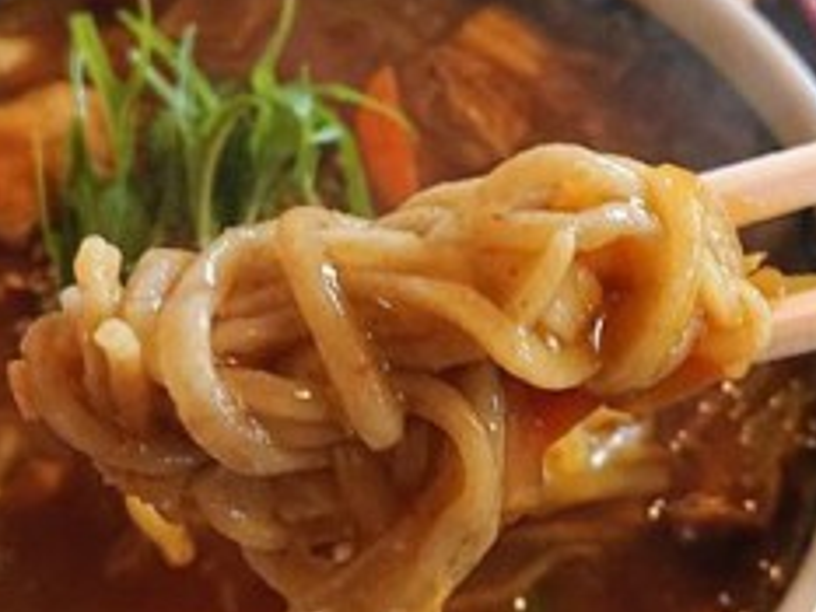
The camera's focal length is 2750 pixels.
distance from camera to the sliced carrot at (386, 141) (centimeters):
47.3
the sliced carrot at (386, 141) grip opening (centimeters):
1.0
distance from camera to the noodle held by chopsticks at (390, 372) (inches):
14.1
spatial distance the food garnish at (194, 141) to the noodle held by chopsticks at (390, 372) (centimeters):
10.4
